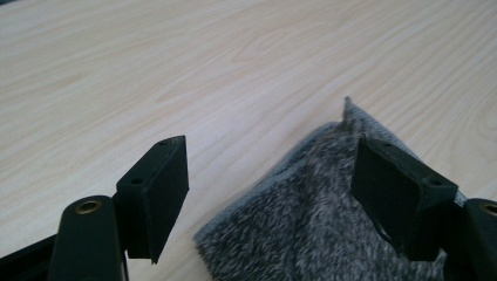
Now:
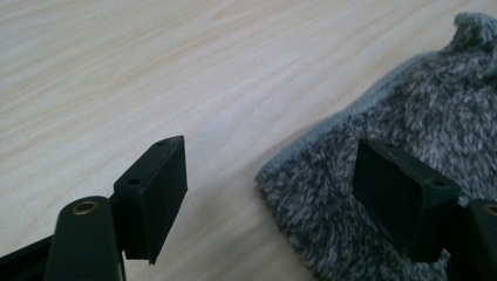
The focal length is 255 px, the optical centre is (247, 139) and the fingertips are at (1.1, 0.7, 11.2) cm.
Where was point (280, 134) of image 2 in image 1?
[212, 200]
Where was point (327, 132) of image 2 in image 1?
[255, 197]
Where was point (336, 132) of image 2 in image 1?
[264, 195]
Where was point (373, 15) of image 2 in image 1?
[288, 92]
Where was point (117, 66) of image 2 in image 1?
[75, 148]
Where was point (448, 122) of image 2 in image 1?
[335, 183]
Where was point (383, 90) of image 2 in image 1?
[294, 157]
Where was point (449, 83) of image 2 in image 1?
[333, 154]
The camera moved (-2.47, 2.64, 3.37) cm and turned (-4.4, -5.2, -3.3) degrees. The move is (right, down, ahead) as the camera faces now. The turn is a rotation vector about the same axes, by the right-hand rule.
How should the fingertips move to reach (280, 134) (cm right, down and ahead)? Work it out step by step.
In image 1: (212, 200)
Lens distortion: small
Without the rotation = (212, 200) rotated by (4.4, 5.2, 3.3) degrees = (233, 178)
Shift in x = 233 − 280 = -47 px
Pixels from centre = 233 − 247 = -14 px
Depth = (focal length × move right − pixels from centre × move ahead) / shift = (255 × (-2.47) − (-14) × 3.37) / (-47) = (-629.85 − (-47.18)) / (-47) = -582.67 / (-47) = 12.4 cm
Right of the camera = (x − centre x) × depth / focal length = (280 − 247) × 12.4 / 255 = 1.6 cm
Down from the camera = (y − centre y) × depth / focal length = (134 − 139) × 12.4 / 255 = -0.2 cm
Offset = (right, down, depth) − fingertips = (1.6, -0.2, 12.4) − (1.1, 0.7, 11.2) = (0.5, -0.9, 1.2) cm
If I closed now, would that point be between the fingertips? maybe
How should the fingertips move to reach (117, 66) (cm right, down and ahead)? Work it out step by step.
In image 1: (75, 148)
Lens distortion: small
Without the rotation = (75, 148) rotated by (4.4, 5.2, 3.3) degrees = (107, 120)
Shift in y = 120 − 66 = 54 px
Pixels from centre = 120 − 139 = -19 px
Depth = (focal length × move down − pixels from centre × move ahead) / shift = (255 × 2.64 − (-19) × 3.37) / 54 = (673.2 − (-64.03)) / 54 = 737.23 / 54 = 13.7 cm
Right of the camera = (x − centre x) × depth / focal length = (117 − 247) × 13.7 / 255 = -7.0 cm
Down from the camera = (y − centre y) × depth / focal length = (66 − 139) × 13.7 / 255 = -3.9 cm
Offset = (right, down, depth) − fingertips = (-7.0, -3.9, 13.7) − (1.1, 0.7, 11.2) = (-8.1, -4.6, 2.5) cm
If I closed now, would that point be between the fingertips? no
